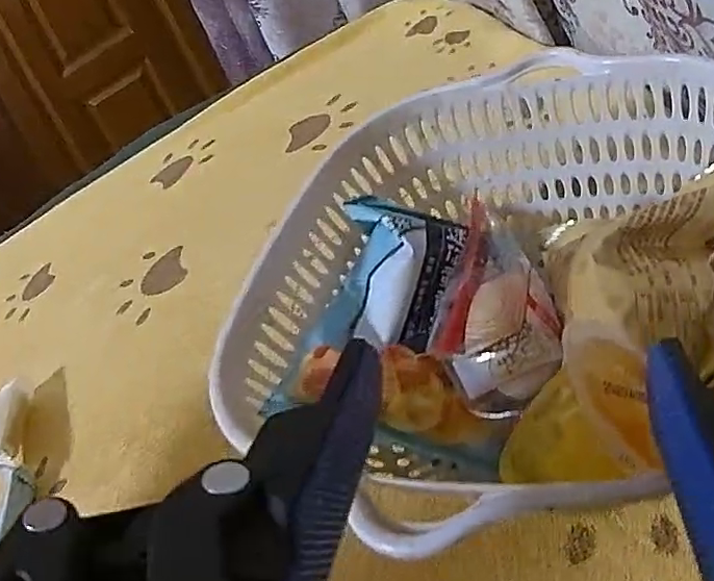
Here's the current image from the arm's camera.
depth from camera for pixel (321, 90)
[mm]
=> 491 mm
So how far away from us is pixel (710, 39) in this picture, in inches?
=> 7.2 in
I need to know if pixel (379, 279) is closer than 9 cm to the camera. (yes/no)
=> no
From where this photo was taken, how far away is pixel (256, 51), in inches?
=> 36.8 in
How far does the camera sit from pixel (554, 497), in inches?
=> 4.6 in
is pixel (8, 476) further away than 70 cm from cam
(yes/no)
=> no
